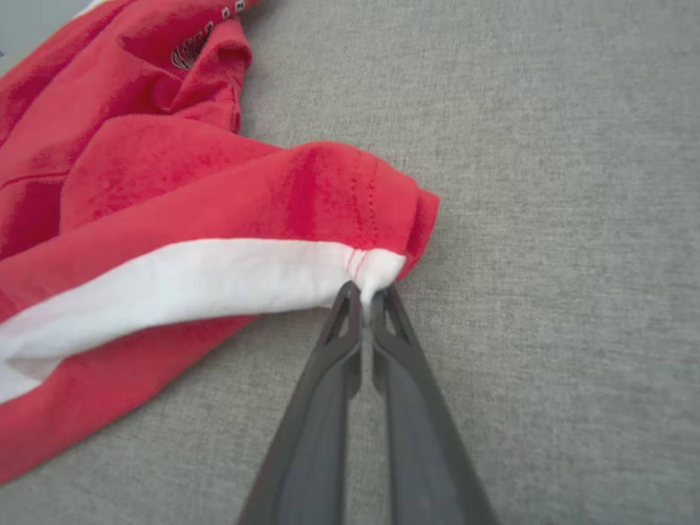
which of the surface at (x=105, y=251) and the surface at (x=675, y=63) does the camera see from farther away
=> The surface at (x=675, y=63)
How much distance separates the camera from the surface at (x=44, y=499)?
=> 12.8 cm
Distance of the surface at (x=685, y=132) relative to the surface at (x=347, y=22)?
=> 16.3 cm
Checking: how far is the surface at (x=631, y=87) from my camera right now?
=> 12.7 cm
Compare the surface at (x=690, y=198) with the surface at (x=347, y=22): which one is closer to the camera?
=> The surface at (x=690, y=198)
